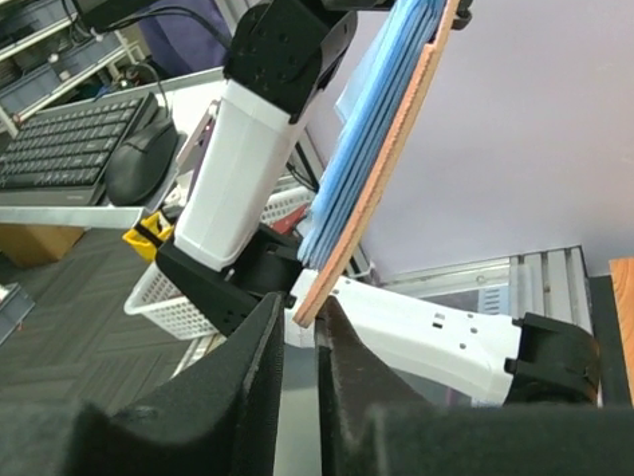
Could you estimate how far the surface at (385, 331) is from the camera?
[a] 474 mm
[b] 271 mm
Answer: a
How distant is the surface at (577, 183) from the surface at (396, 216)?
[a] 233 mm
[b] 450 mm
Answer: a
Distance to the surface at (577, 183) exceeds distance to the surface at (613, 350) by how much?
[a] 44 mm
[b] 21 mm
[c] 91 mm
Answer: c
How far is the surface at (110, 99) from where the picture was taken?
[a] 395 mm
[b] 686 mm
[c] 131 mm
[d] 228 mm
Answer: b
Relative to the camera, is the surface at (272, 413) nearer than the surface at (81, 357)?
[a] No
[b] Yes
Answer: b
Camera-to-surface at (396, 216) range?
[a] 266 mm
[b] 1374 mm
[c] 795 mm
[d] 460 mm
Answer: c
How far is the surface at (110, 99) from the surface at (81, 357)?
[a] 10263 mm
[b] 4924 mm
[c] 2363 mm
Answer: c
